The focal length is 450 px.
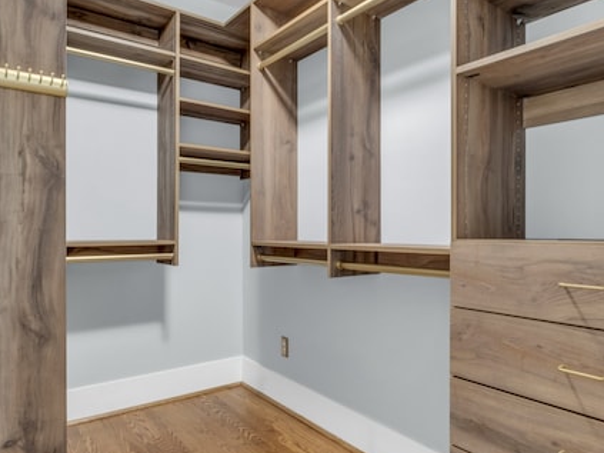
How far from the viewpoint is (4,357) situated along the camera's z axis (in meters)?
1.17

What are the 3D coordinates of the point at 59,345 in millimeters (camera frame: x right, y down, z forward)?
(-614, 305, 1234)

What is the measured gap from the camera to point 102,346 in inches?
108

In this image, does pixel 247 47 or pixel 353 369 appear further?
pixel 247 47

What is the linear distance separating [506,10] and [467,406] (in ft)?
4.04

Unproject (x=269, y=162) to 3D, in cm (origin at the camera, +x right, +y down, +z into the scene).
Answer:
(-17, -36, 257)

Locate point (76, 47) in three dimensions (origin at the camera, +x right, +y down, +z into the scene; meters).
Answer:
(-1.16, -0.93, 2.51)

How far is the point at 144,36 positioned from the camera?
9.08 ft

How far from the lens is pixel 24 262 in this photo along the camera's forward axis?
119 cm

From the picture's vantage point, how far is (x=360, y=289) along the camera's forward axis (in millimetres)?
2160

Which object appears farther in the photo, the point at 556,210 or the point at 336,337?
the point at 336,337

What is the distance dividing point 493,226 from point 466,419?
58 centimetres

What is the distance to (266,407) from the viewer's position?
2716 millimetres

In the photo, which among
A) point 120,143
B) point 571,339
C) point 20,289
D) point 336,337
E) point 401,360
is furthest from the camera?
point 120,143

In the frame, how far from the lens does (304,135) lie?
2581 mm

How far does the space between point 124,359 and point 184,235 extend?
2.66ft

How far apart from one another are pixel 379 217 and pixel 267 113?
38.1 inches

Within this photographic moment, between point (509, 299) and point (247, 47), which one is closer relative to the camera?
point (509, 299)

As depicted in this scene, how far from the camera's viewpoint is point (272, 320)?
9.45 feet

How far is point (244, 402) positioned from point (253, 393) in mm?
131

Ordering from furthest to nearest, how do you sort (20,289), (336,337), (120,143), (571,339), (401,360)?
1. (120,143)
2. (336,337)
3. (401,360)
4. (20,289)
5. (571,339)

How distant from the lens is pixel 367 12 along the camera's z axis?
2.00 metres

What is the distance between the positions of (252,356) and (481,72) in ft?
7.89
